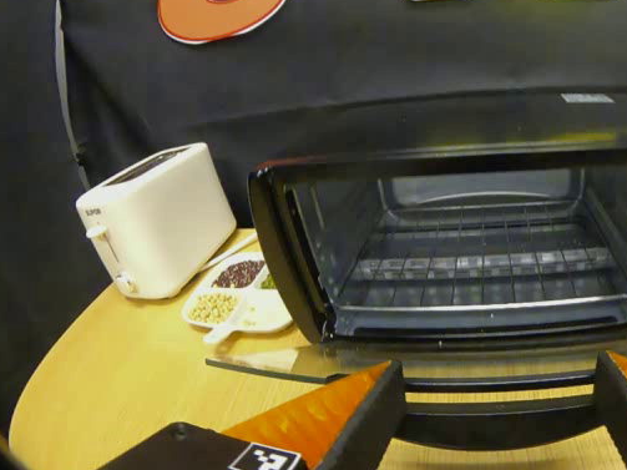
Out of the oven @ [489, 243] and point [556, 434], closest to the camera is point [556, 434].
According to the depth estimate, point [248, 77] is 60.0 centimeters from the camera.
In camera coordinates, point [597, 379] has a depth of 11.5 centimeters.
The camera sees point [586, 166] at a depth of 17.9 centimeters.
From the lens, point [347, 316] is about 33.2 centimeters away.
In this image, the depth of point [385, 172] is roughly 22.7 centimeters.
